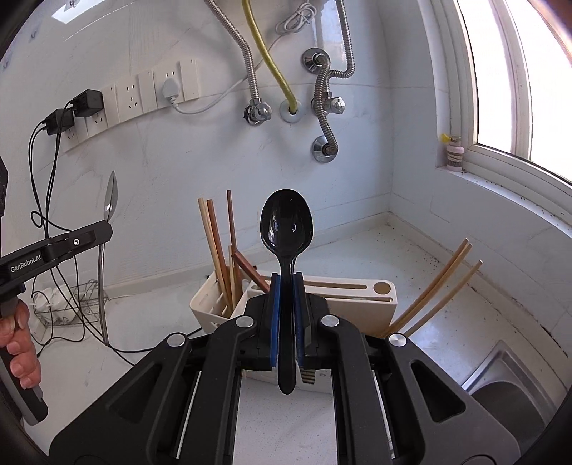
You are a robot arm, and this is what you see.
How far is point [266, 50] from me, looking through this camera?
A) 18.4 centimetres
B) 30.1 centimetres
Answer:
B)
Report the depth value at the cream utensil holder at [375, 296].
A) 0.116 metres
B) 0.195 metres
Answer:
B)
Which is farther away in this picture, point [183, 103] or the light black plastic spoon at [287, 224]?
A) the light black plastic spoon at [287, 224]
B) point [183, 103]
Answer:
B)
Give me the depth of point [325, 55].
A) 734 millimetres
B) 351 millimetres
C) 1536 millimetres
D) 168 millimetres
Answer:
B)
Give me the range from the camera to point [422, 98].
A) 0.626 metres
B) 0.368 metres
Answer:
B)
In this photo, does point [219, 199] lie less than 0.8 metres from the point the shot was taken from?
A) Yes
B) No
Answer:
A)
